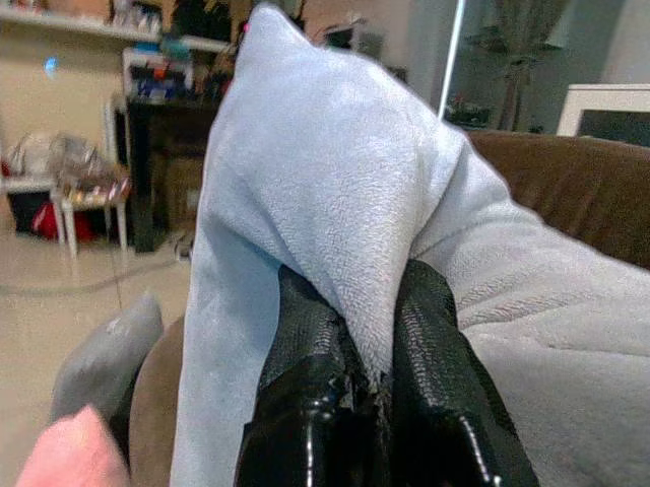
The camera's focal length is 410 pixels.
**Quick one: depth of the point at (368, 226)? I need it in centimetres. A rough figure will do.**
~7 centimetres.

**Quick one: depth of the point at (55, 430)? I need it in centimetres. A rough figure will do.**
~50 centimetres.

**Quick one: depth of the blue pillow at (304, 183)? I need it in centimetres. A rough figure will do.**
~8 centimetres.

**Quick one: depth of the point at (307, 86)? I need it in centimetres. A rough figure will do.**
~11 centimetres.

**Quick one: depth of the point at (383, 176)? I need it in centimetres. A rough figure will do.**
~8 centimetres.

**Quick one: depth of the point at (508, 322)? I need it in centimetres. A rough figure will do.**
~10 centimetres.

